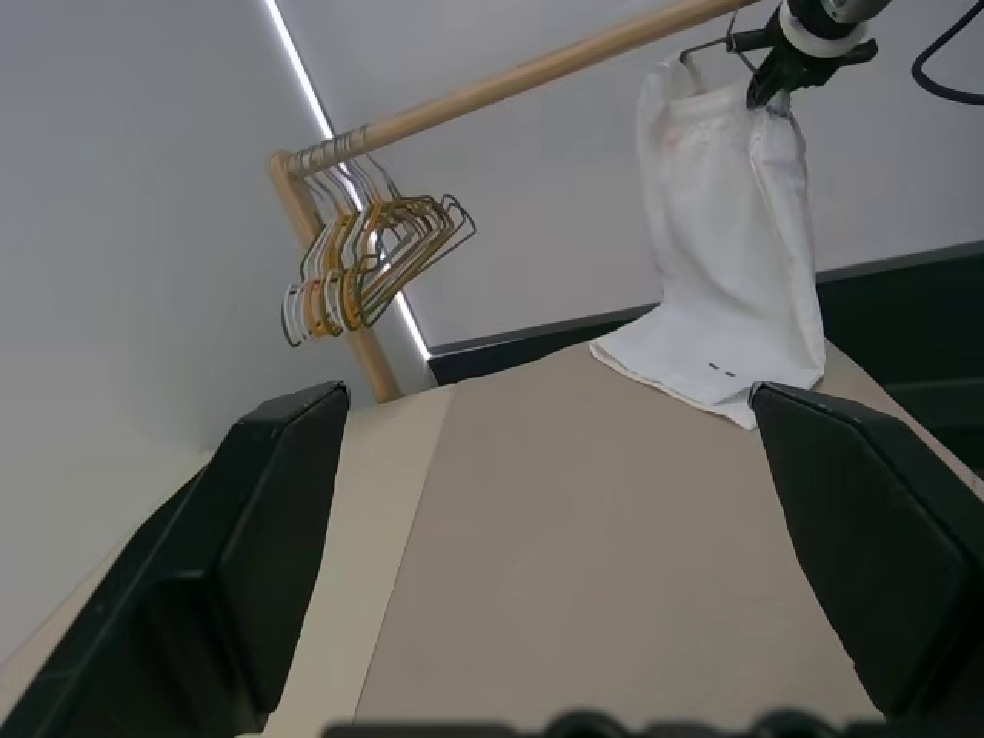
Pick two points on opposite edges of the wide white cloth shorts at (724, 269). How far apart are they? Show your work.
Actual size ≈ 27.8 cm
Edge pixels: (698, 408), (755, 109)
Size in the image = sqrt((755 - 698)^2 + (408 - 109)^2) = 304 px
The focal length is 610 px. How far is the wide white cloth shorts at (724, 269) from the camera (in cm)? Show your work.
Distance from the camera = focal length * actual size / size in the image = 610 * 27.8 / 304 = 55.8 cm
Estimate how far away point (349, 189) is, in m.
0.732
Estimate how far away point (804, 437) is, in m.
0.089
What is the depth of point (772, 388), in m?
0.100
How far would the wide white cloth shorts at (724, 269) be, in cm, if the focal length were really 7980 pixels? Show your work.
Distance from the camera = focal length * actual size / size in the image = 7980 * 27.8 / 304 = 729.8 cm
